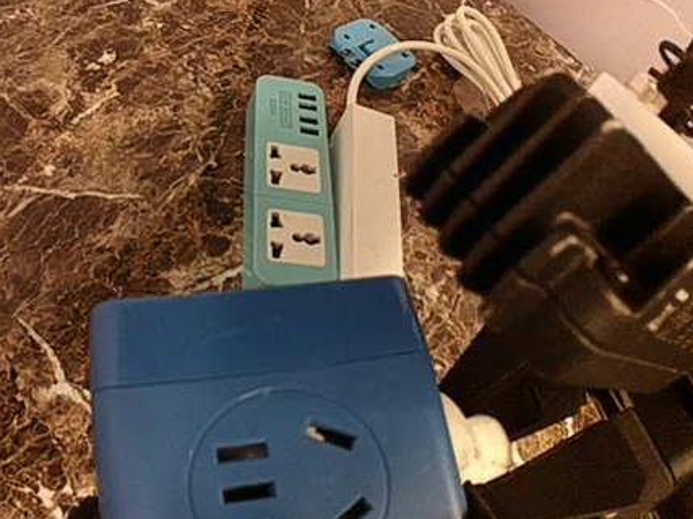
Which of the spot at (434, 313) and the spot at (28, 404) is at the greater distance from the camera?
The spot at (434, 313)

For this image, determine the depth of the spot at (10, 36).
34.0cm

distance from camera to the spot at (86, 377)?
26.6cm

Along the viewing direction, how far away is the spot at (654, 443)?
9.9cm

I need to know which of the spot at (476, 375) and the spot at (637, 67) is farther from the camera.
The spot at (637, 67)

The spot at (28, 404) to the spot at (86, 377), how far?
3.5cm

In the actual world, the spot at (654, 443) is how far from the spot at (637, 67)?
69.3cm

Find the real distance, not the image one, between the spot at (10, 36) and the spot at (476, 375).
40.0cm

